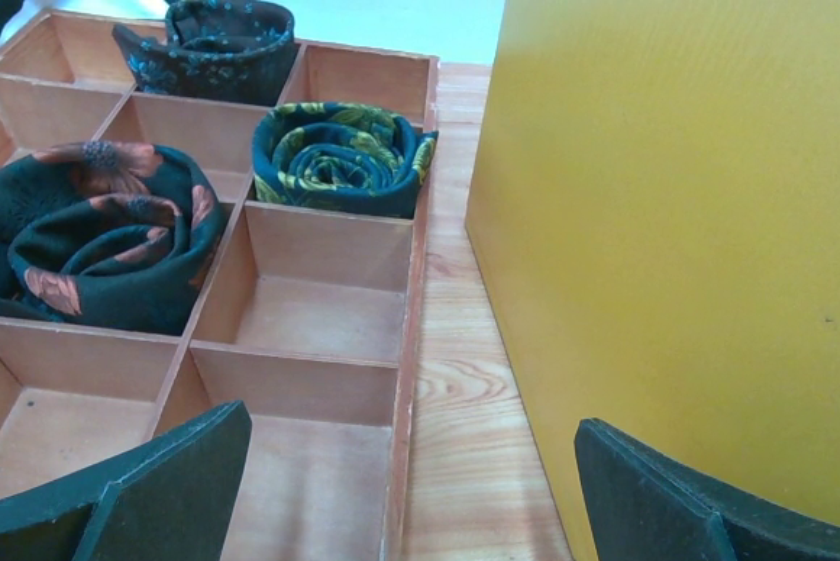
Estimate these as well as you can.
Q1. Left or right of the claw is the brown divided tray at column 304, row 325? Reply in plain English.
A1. Measured against the claw, the brown divided tray at column 304, row 325 lies left.

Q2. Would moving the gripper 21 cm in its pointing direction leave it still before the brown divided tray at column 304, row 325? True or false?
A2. False

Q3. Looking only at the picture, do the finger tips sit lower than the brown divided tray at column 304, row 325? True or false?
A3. True.

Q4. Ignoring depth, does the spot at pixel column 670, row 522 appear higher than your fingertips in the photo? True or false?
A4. False.

